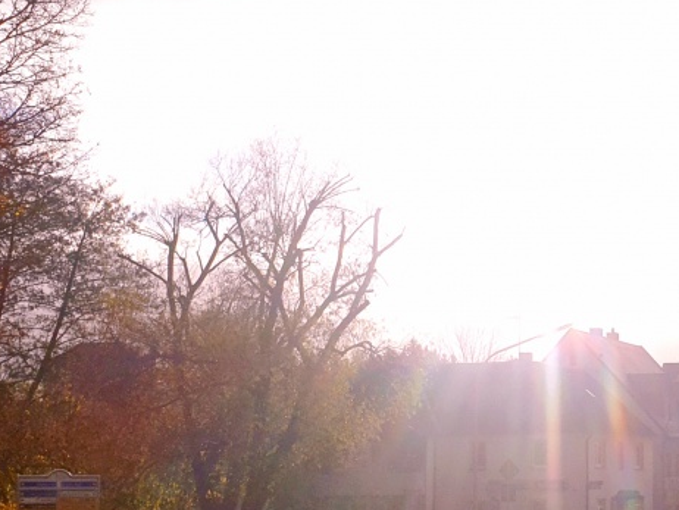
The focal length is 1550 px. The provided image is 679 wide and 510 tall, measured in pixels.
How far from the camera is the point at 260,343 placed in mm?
45297

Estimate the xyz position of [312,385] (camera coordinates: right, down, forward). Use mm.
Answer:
(-791, 3842, 45575)

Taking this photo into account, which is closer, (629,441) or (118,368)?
(118,368)

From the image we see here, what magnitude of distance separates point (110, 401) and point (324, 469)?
9.56m

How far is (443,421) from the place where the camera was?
222 feet

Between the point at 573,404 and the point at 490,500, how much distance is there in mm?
5356

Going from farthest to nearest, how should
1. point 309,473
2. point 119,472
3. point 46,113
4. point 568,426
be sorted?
point 568,426, point 309,473, point 119,472, point 46,113

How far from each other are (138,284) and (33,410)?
593cm

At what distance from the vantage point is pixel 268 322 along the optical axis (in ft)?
150

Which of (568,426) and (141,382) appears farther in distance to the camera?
(568,426)

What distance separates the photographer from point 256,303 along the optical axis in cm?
4638

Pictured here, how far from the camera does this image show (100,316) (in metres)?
49.2

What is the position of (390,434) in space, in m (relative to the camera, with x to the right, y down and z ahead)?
(2.14, 7.56, 65.20)

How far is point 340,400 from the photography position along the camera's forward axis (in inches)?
1830

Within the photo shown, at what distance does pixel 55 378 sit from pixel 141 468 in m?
7.92

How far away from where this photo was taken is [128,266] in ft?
162

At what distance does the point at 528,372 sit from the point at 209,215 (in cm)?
2433

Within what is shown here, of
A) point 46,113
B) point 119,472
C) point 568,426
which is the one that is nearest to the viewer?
point 46,113

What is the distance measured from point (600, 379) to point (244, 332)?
96.4 feet

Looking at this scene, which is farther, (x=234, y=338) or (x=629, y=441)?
(x=629, y=441)

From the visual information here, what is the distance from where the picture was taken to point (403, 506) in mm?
67424

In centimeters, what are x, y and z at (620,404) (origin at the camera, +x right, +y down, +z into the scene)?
(1261, 672, 6889)

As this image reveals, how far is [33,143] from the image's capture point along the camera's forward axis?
16199mm
